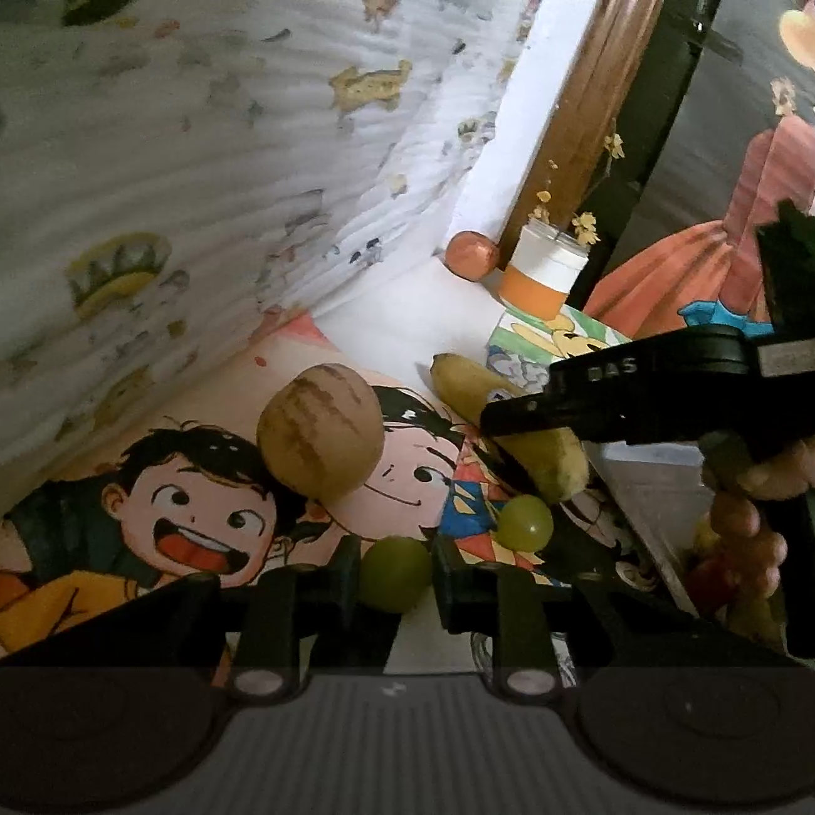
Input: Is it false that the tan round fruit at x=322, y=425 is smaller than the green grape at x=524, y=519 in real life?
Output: yes
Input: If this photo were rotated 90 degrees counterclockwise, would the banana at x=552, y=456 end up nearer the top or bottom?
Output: top
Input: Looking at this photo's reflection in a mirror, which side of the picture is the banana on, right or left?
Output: left
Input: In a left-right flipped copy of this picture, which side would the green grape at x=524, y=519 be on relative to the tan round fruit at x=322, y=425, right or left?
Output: left
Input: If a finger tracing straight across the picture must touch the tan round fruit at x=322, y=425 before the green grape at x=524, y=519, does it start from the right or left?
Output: left
